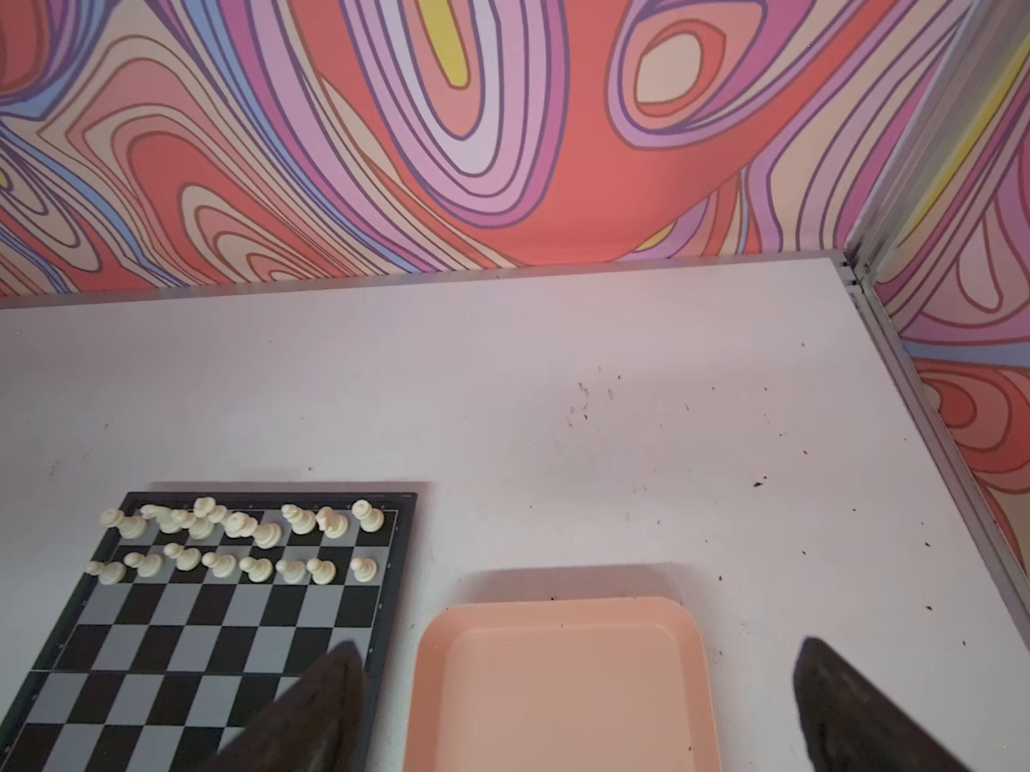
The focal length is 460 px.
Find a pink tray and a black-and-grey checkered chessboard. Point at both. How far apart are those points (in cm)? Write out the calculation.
Pink tray: at (564, 716), depth ~ 31.0 cm
Black-and-grey checkered chessboard: at (170, 651), depth ~ 32.2 cm
Difference across the image ~ 28.1 cm
Depth difference = 32.2 - 31.0 = 1.2 cm
Total distance = sqrt(difference across the image**2 + depth difference**2) = sqrt(28.1**2 + 1.2**2) = 28.1 cm
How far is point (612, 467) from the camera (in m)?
0.41
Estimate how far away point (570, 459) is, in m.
0.41
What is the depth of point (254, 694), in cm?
30.6
